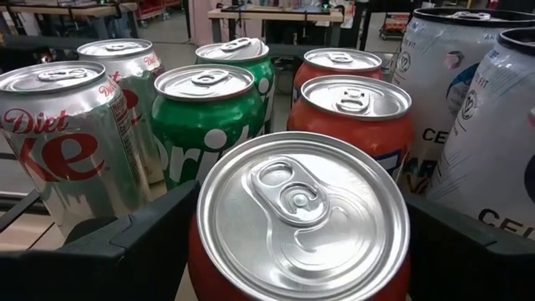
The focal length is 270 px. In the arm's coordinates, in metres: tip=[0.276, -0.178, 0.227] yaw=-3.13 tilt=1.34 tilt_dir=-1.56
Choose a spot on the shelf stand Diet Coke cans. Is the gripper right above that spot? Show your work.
Shelf stand Diet Coke cans: at (67, 134)
Going straight down, the gripper lands at: (292, 193)
Error right in the picture ≈ -0.118 m
Error up in the picture ≈ 0.043 m
Picture right, in the arm's axes = (cos(yaw), sin(yaw)) = (cos(-3.13), sin(-3.13)) = (-1.000, -0.012)
Picture up, in the arm's axes = (-sin(yaw), cos(yaw)) = (0.012, -1.000)
Move = error right · picture right + error up · picture up = -0.118 · (-1.000, -0.012) + 0.043 · (0.012, -1.000) = (0.119, -0.042) m
Goal = tip + move = (0.276, -0.178) + (0.119, -0.042) = (0.395, -0.220) m
Length of the move = √(0.119² + (-0.042)²) = 0.126 m
Lined up (within 0.02 m)? 0.126 ≥ 0.02, so no
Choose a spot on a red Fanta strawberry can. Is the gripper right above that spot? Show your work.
Red Fanta strawberry can: at (301, 217)
Going straight down, the gripper lands at: (292, 193)
Error right in the picture ≈ 0.000 m
Error up in the picture ≈ -0.029 m
Picture right, in the arm's axes = (cos(yaw), sin(yaw)) = (cos(-3.13), sin(-3.13)) = (-1.000, -0.012)
Picture up, in the arm's axes = (-sin(yaw), cos(yaw)) = (0.012, -1.000)
Move = error right · picture right + error up · picture up = 0.000 · (-1.000, -0.012) + (-0.029) · (0.012, -1.000) = (0.000, 0.029) m
Goal = tip + move = (0.276, -0.178) + (0.000, 0.029) = (0.276, -0.149) m
Length of the move = √(0.000² + 0.029²) = 0.029 m
Lined up (within 0.02 m)? 0.029 ≥ 0.02, so no
